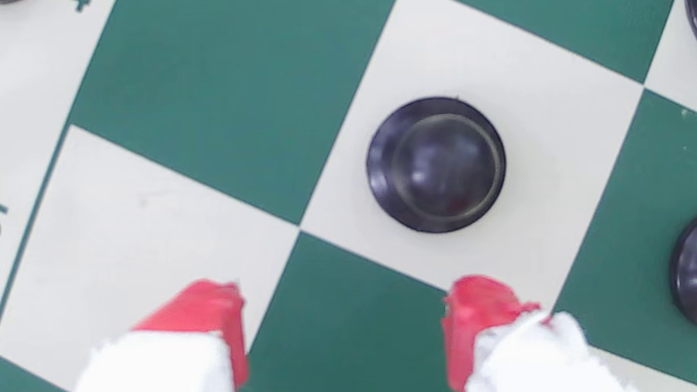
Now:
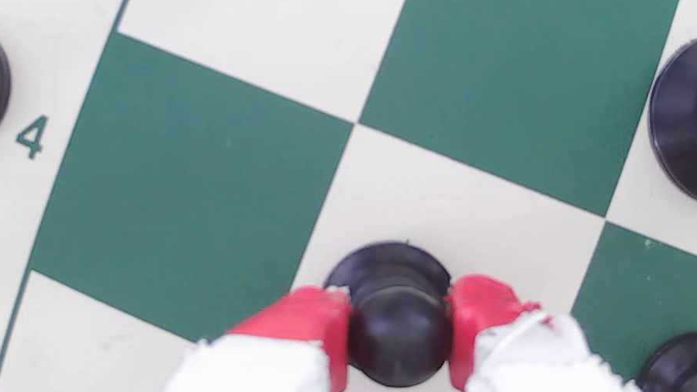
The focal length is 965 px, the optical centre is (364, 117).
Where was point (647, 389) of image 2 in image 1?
[685, 257]
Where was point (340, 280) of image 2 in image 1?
[384, 135]
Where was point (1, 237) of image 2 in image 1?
[42, 91]
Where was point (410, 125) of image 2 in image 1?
out of view
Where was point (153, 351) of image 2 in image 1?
[193, 207]
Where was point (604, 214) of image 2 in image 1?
[643, 81]
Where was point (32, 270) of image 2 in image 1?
[71, 124]
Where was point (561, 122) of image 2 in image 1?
out of view
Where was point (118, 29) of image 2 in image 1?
out of view
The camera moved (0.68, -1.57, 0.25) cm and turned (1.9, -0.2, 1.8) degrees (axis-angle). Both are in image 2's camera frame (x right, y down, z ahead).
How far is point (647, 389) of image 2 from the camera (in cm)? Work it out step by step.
Match in image 1: (685, 257)
Lens distortion: too large to triangulate
Depth by eye ≈ 12.5 cm
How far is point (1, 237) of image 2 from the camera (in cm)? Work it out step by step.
Match in image 1: (42, 91)
Lens distortion: too large to triangulate
Depth by eye ≈ 13.2 cm
